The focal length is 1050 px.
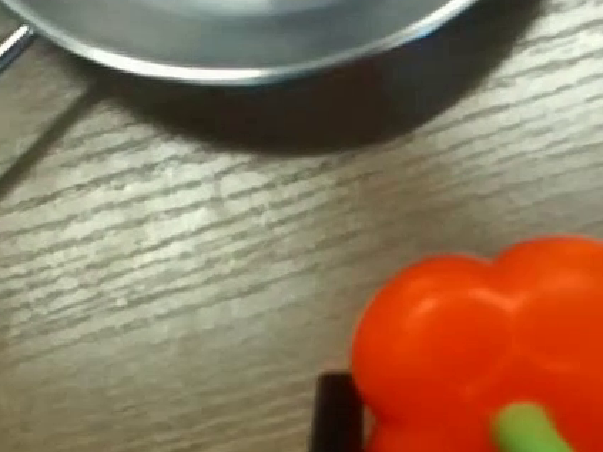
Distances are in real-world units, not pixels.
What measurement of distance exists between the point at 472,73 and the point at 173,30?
0.196ft

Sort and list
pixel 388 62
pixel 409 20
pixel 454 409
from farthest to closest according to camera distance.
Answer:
pixel 388 62
pixel 409 20
pixel 454 409

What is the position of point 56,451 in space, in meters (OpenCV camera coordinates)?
(-0.049, 0.045, 0.208)

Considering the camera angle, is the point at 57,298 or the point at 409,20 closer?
the point at 409,20

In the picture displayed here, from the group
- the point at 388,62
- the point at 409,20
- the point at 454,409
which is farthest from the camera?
the point at 388,62

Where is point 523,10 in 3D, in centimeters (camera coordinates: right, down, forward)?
(4.5, -4.3, 21.3)

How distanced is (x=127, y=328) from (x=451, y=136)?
76 millimetres

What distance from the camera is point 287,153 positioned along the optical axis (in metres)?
0.21

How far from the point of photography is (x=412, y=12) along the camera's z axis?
198 mm

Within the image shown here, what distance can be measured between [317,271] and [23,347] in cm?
6.3

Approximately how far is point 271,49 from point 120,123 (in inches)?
1.56

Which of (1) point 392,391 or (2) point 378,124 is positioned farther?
(2) point 378,124

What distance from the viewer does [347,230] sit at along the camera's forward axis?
0.21 m

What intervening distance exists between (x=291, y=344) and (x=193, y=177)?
4.0 cm

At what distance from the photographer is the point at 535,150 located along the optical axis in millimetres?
206

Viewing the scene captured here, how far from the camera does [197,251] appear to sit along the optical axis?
21.3 cm

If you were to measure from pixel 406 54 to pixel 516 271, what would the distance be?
0.264 ft

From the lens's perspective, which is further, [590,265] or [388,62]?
[388,62]

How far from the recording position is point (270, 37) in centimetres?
20.7

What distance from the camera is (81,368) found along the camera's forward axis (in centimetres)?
21.2

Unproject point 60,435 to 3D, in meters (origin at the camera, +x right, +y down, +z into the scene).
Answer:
(-0.048, 0.042, 0.209)

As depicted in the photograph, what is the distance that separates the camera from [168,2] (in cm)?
21.9

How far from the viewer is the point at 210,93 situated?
0.22 meters
